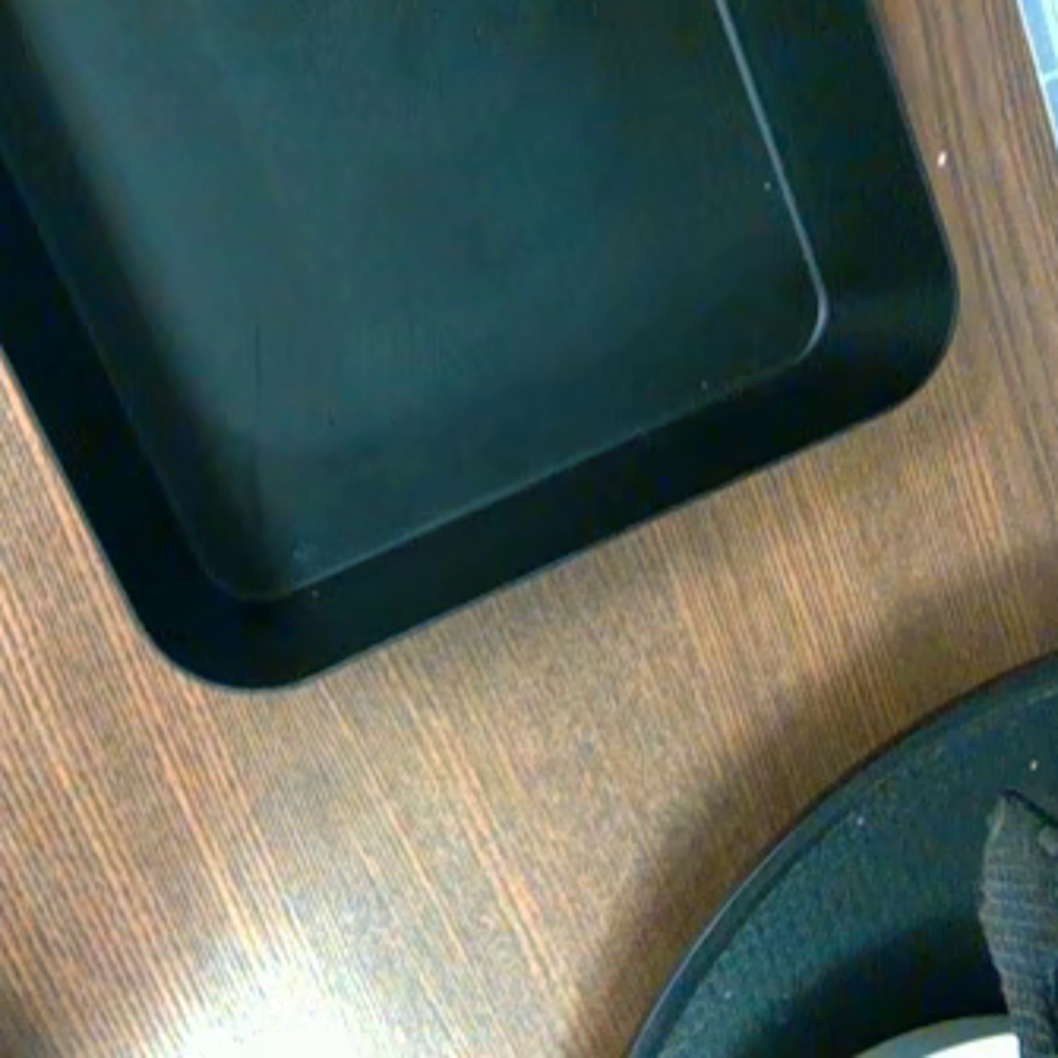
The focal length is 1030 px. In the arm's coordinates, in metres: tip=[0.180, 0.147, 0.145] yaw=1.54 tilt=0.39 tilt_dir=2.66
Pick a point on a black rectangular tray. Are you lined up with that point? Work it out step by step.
Black rectangular tray: at (434, 203)
Where the gripper would land: (382, 568)
Offset right in the image ≈ 0.012 m
Offset up in the image ≈ 0.084 m
Image right, in the arm's axes = (cos(yaw), sin(yaw)) = (cos(1.54), sin(1.54)) = (0.031, 1.000)
Image up, in the arm's axes = (-sin(yaw), cos(yaw)) = (-1.000, 0.031)
Move = offset right · image right + offset up · image up = 0.012 · (0.031, 1.000) + 0.084 · (-1.000, 0.031) = (-0.084, 0.015) m
Target = tip + move = (0.180, 0.147) + (-0.084, 0.015) = (0.096, 0.162) m
Distance to move = √((-0.084)² + 0.015²) = 0.085 m
Lined up (within 0.02 m)? 0.085 ≥ 0.02, so no
